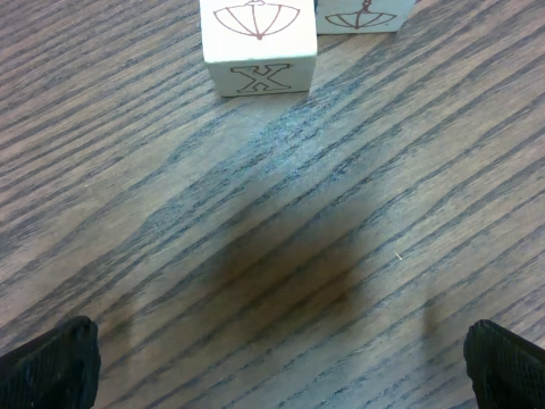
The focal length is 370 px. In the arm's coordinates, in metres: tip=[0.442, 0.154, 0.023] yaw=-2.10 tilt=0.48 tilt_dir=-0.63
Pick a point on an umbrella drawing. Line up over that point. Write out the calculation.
Umbrella drawing: at (257, 19)
Spot straight below the gripper: (286, 312)
Gap right in the image ≈ -0.009 m
Gap up in the image ≈ 0.081 m
Image right, in the arm's axes = (cos(yaw), sin(yaw)) = (cos(-2.10), sin(-2.10)) = (-0.505, -0.863)
Image up, in the arm's axes = (-sin(yaw), cos(yaw)) = (0.863, -0.505)
Move = gap right * image right + gap up * image up = -0.009 * (-0.505, -0.863) + 0.081 * (0.863, -0.505) = (0.074, -0.033) m
New position = tip + move = (0.442, 0.154) + (0.074, -0.033) = (0.516, 0.121) m
Length of the move = sqrt(0.074^2 + (-0.033)^2) = 0.081 m
Lined up to begin with (within 0.02 m)? 0.081 >= 0.02, so no
